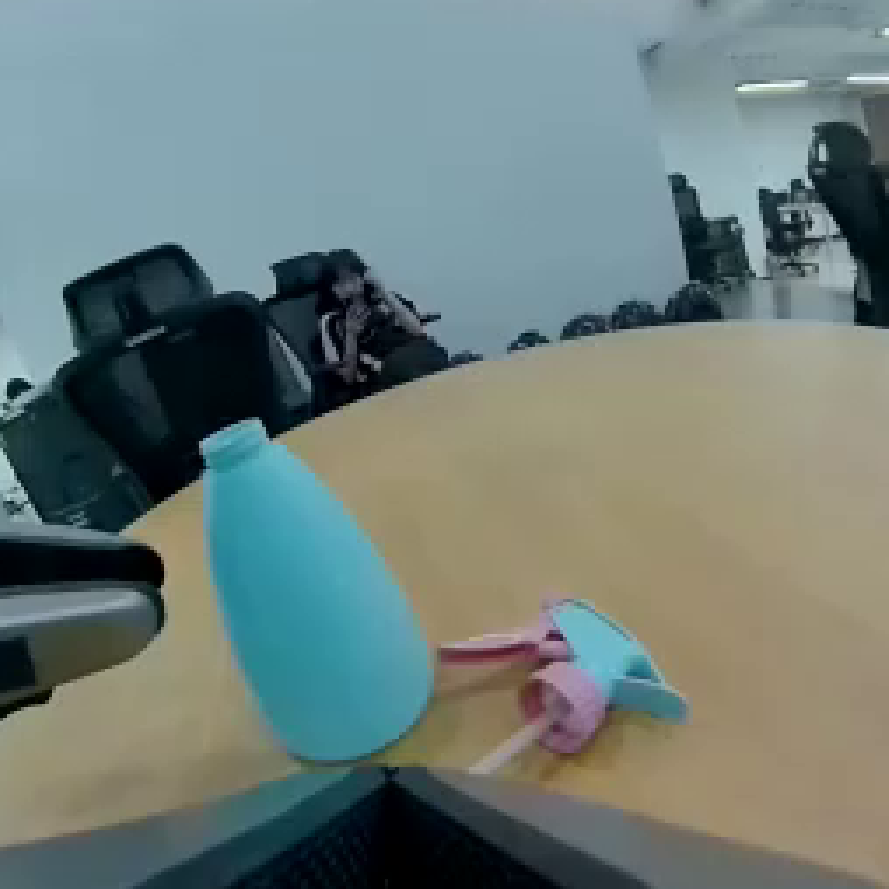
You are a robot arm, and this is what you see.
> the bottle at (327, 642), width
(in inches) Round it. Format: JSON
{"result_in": 3}
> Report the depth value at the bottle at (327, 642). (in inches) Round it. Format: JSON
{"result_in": 8}
